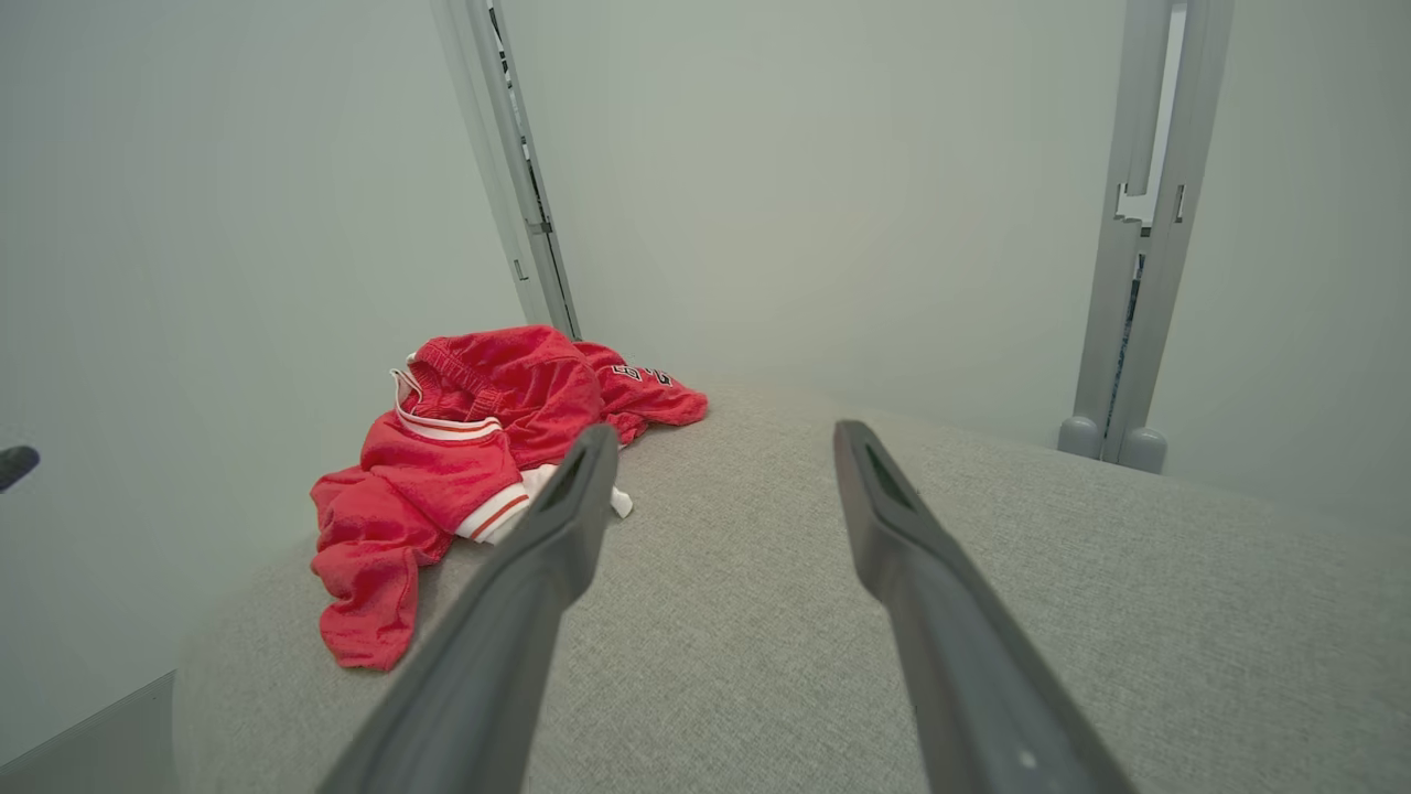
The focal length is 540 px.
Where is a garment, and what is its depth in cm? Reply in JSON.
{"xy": [507, 389], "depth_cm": 44.3}
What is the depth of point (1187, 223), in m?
0.511
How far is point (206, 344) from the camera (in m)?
0.679
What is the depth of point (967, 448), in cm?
40.6
